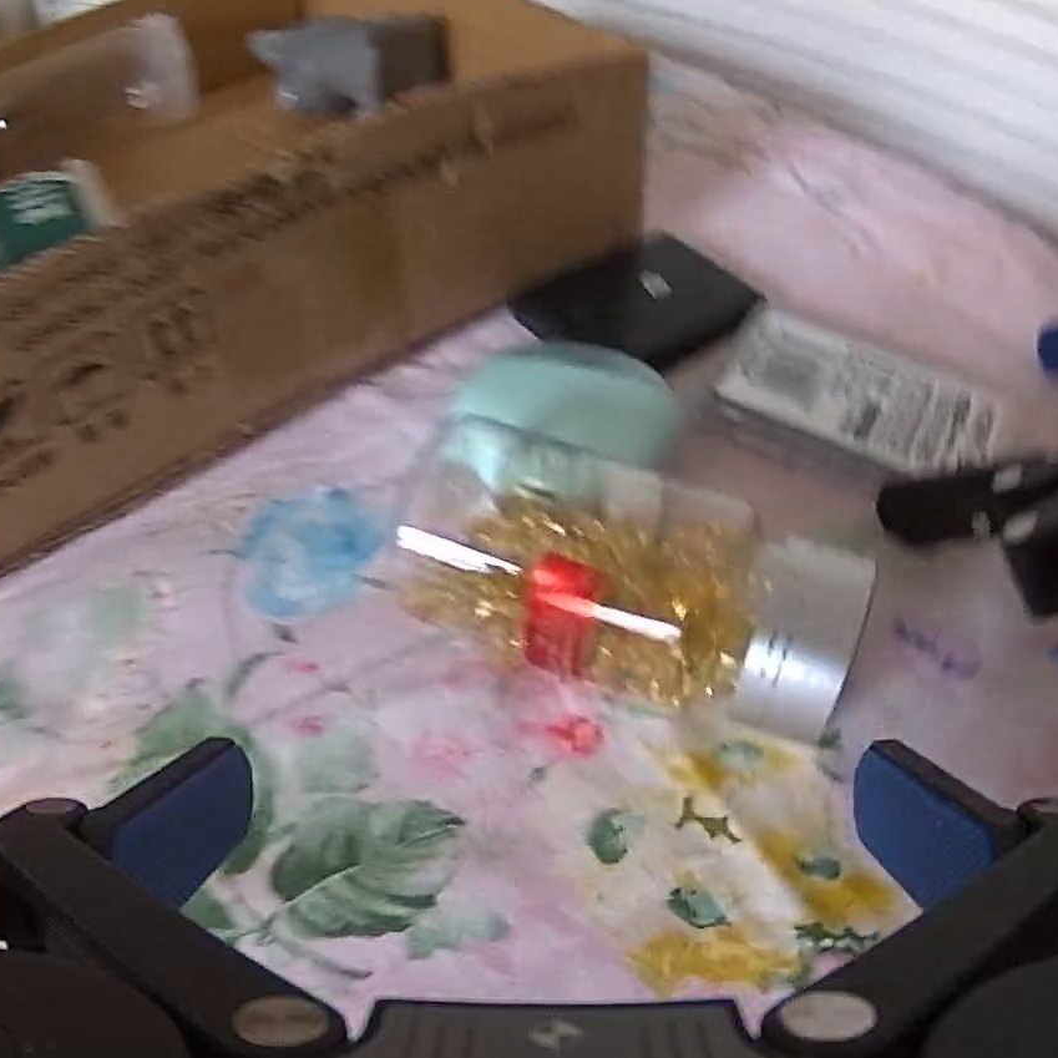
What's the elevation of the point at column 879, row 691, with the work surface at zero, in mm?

0 mm.

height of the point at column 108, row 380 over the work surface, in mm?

40 mm.

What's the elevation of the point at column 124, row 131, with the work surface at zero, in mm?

16 mm.

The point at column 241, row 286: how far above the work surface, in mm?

47 mm.

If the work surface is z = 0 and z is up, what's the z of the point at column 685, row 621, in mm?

33 mm.

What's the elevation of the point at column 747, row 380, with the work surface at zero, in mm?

0 mm.

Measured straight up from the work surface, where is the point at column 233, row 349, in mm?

31 mm.

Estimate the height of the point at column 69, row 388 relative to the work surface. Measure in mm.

43 mm.

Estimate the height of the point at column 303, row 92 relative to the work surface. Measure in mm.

32 mm.

